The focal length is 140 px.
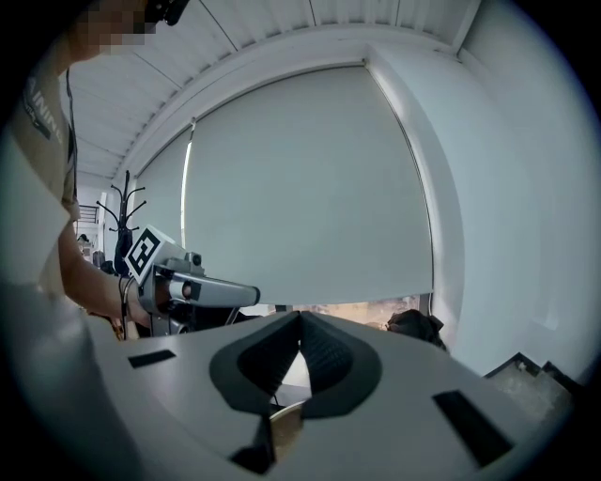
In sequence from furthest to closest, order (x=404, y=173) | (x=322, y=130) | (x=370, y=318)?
(x=370, y=318)
(x=322, y=130)
(x=404, y=173)

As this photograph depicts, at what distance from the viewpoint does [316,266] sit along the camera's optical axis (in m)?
0.727

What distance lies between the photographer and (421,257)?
601 mm

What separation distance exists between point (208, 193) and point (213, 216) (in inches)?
7.65

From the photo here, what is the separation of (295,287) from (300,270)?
0.105 metres

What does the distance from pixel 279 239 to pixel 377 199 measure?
561 mm

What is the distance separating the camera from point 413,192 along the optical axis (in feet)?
2.007

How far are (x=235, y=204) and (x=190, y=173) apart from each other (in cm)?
69.1

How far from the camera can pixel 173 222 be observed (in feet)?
3.455

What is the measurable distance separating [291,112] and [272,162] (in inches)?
16.45

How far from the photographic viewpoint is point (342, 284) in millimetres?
693

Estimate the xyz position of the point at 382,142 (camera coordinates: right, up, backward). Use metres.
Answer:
(0.460, 0.556, -0.645)

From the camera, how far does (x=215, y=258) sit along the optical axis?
0.898 metres

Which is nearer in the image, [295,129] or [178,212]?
[295,129]

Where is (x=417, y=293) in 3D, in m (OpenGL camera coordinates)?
(0.610, -0.282, -0.598)

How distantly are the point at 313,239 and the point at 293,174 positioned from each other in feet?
1.280

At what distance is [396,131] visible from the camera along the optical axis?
24.44 inches

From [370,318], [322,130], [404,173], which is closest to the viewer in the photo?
[404,173]

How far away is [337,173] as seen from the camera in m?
0.707

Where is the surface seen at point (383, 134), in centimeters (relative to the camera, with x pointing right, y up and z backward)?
(47.6, 61.2, -64.1)

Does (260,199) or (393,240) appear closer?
(393,240)

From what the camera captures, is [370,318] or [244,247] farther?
[370,318]

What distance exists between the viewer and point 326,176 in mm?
722
